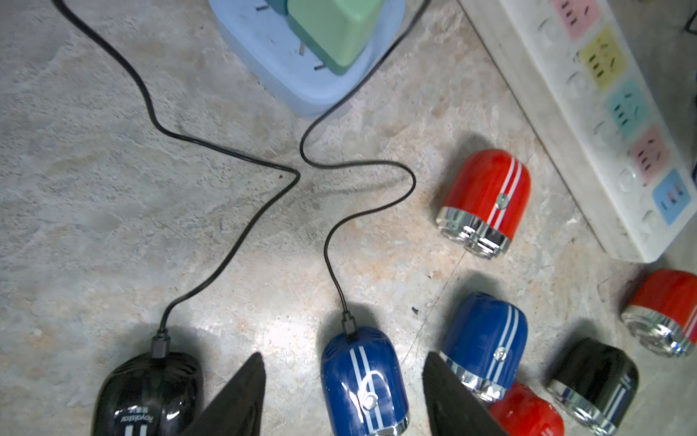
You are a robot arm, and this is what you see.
Depth of the spot at column 579, row 113 from the viewer (mm)? Return JSON. -> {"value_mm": 184}
How much distance separates the camera from the spot at column 623, row 317 (mm)? Return JSON. -> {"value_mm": 236}
What depth does the camera see the spot at column 493, row 340 at (mm)? Return JSON. -> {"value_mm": 177}
Estimate the camera's range to the spot at column 520, row 59. [mm] Return JSON. -> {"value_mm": 179}
Looking at this photo, what's the depth of the spot at column 327, row 374 (mm)? Return JSON. -> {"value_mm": 163}
The spot at column 366, row 252: less than 82mm from camera? Return JSON. -> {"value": false}
What's the length of the vector from the spot at column 623, row 317 to the spot at column 493, row 340 (mm)? Return JSON. -> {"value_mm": 174}
